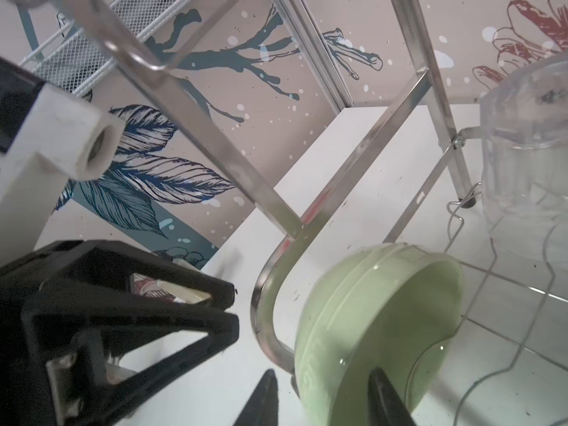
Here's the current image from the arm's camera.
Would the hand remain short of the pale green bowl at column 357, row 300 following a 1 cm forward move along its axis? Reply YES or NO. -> YES.
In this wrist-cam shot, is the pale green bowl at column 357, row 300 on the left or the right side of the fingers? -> Right.
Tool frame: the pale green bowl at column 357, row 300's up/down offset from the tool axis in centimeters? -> Up: 1 cm.
